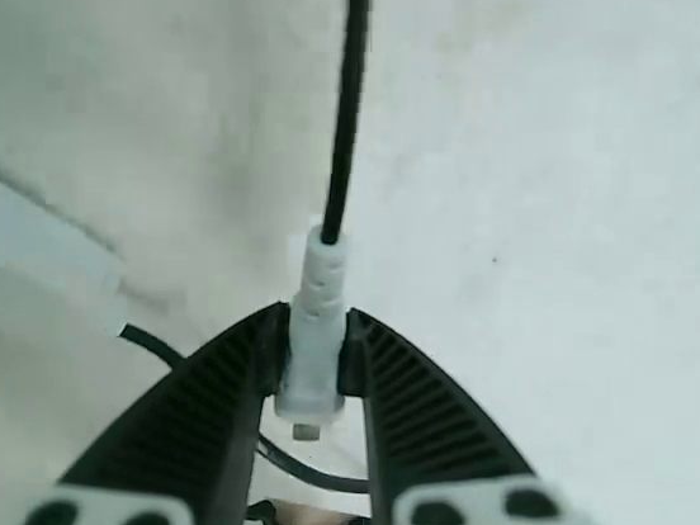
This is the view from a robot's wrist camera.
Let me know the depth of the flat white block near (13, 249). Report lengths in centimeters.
12.7 cm.
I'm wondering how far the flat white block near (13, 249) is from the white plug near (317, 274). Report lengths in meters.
0.069 m.
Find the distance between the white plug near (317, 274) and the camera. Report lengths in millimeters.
117 mm.
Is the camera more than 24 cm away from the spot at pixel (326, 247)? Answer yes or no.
No.
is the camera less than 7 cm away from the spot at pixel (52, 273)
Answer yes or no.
No.
